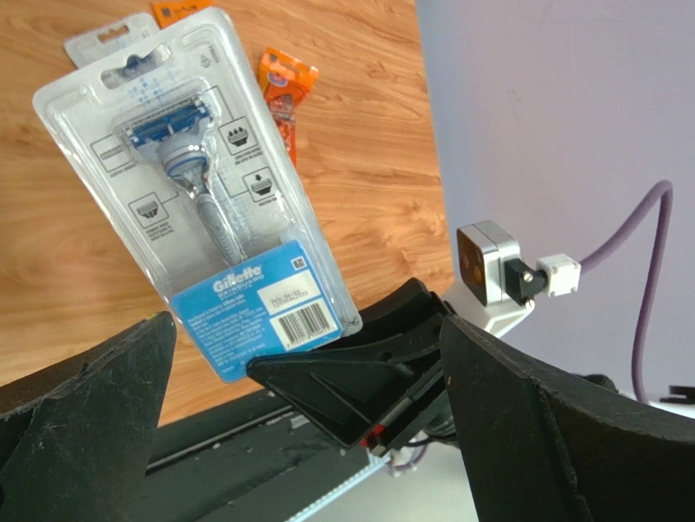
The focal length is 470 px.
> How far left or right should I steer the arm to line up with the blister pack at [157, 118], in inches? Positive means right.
-2.8
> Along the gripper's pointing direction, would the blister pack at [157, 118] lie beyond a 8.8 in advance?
no
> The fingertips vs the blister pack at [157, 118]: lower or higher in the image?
lower
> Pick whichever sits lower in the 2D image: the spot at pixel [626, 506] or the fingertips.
the spot at pixel [626, 506]
